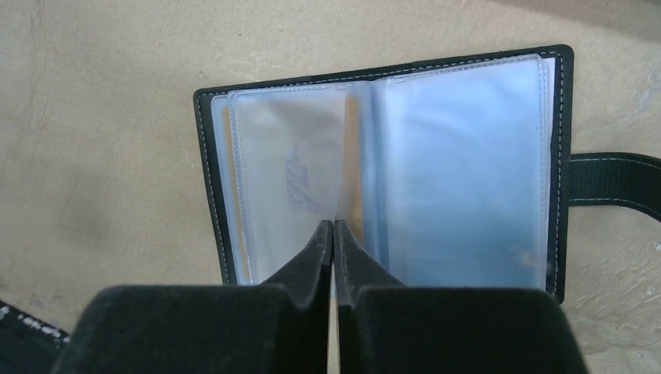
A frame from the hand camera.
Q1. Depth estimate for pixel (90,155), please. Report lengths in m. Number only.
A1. 0.186

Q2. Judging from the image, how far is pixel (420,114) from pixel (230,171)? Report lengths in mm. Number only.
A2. 95

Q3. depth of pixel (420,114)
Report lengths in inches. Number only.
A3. 5.7

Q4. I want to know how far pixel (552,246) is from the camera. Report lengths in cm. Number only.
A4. 14.2

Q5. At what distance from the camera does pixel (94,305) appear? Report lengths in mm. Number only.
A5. 33

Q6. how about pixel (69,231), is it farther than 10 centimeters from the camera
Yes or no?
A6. Yes.

